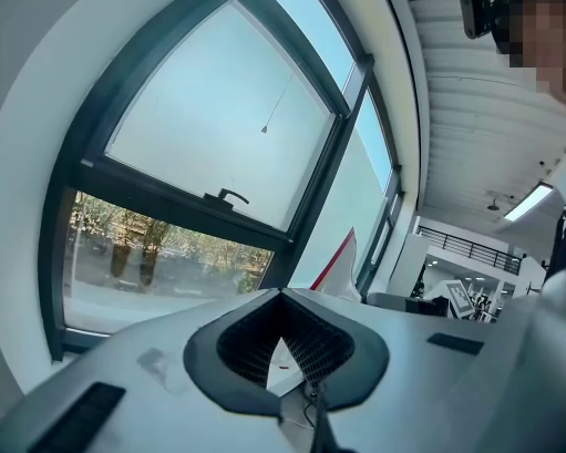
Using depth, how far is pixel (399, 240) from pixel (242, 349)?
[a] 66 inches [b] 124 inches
[b]

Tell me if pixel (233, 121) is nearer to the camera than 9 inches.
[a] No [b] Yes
[a]

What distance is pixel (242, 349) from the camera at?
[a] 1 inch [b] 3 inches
[b]

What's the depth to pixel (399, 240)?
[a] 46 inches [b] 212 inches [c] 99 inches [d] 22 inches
[c]

